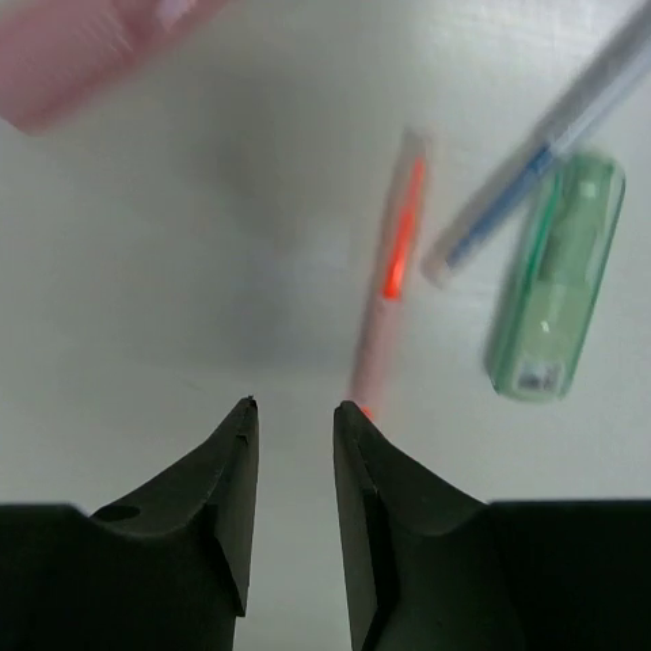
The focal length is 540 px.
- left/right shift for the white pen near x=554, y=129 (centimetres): right 7
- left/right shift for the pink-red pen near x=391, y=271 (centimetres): right 3
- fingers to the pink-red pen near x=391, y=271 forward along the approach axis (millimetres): 51
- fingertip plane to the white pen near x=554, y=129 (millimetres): 58
